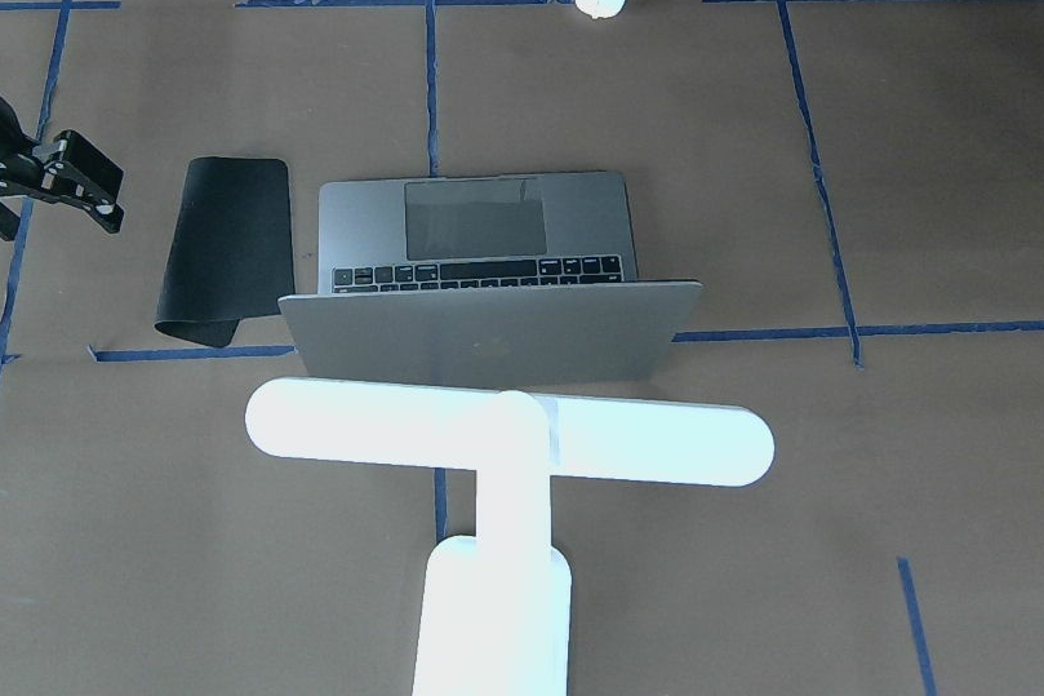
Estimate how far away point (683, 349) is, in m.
0.837
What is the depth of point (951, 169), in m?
0.935
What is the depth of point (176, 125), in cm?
92.1
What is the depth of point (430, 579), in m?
0.743
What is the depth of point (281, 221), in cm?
87.9
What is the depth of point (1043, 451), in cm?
81.6
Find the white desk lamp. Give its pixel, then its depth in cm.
(496, 608), 42.1 cm
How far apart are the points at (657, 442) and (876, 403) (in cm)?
46.1
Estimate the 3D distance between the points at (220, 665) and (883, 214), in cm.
74.9
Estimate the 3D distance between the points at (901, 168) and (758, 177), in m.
0.154
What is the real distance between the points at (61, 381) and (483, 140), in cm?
46.1
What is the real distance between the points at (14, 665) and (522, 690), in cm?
51.2
